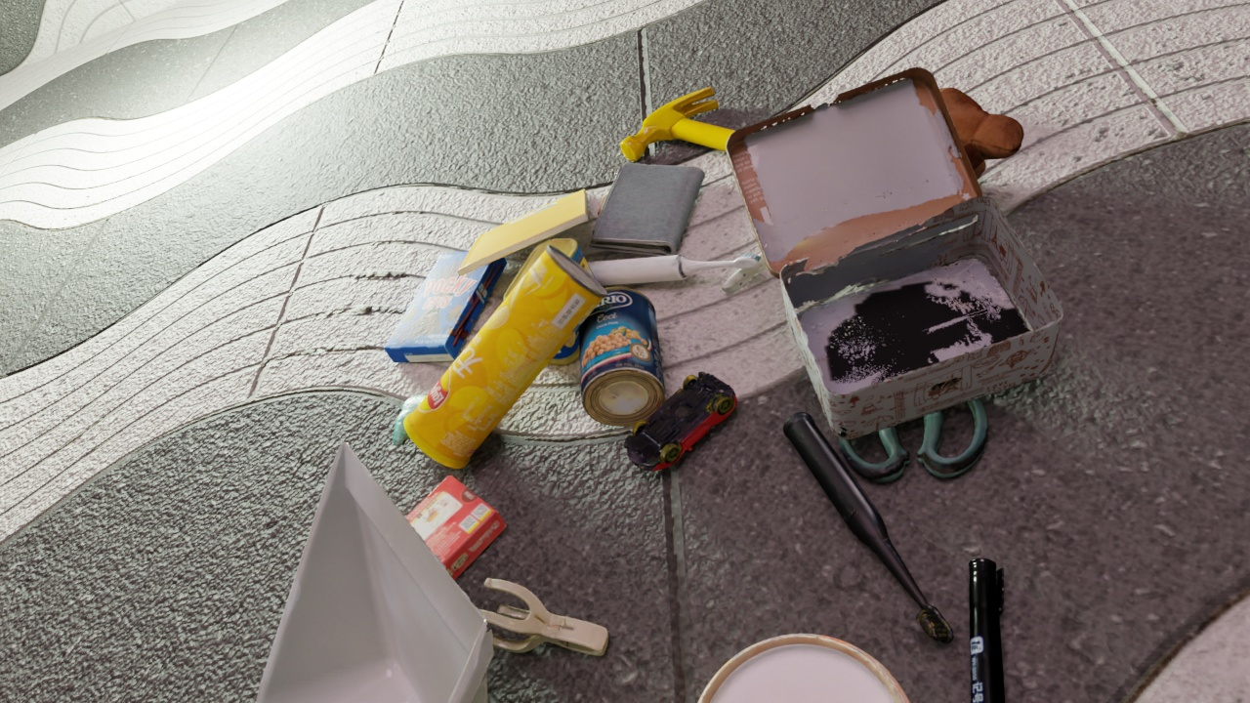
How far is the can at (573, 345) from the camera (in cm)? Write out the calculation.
Opposite edges: (562, 238), (550, 364)
Actual size ≈ 12.8 cm
Apparent size = √((562 − 550)² + (364 − 238)²) = 127 px
Focal length ≈ 900 px
Depth = focal length × actual size / apparent size = 900 × 12.8 / 127 = 90.7 cm
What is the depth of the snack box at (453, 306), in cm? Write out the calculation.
Opposite edges: (464, 252), (398, 362)
Actual size ≈ 14.5 cm
Apparent size = √((464 − 398)² + (362 − 252)²) = 128 px
Depth = focal length × actual size / apparent size = 900 × 14.5 / 128 = 102.0 cm
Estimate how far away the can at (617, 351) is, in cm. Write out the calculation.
Opposite edges: (611, 290), (627, 430)
Actual size ≈ 12.8 cm
Apparent size = √((627 − 611)² + (430 − 290)²) = 141 px
Depth = focal length × actual size / apparent size = 900 × 12.8 / 141 = 81.7 cm
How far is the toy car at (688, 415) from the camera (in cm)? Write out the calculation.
Opposite edges: (637, 466), (724, 382)
Actual size ≈ 10.3 cm
Apparent size = √((724 − 637)² + (466 − 382)²) = 121 px
Depth = focal length × actual size / apparent size = 900 × 10.3 / 121 = 76.6 cm
